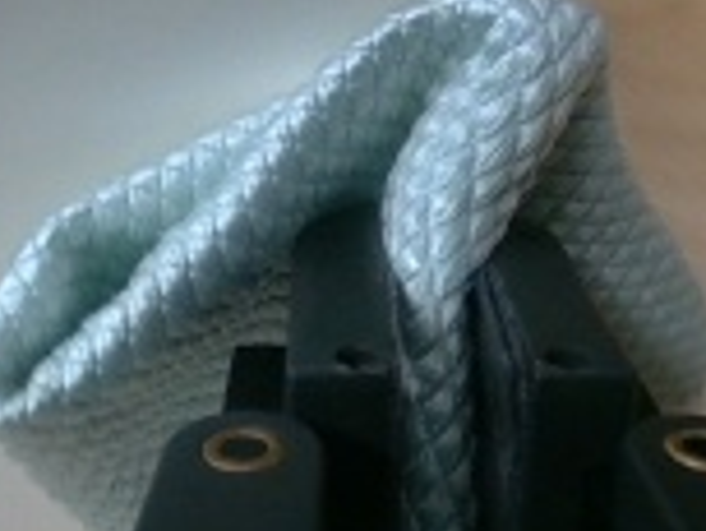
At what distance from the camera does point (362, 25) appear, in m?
0.097
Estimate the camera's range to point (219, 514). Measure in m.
0.065
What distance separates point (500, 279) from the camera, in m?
0.089
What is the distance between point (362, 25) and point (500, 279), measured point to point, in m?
0.029
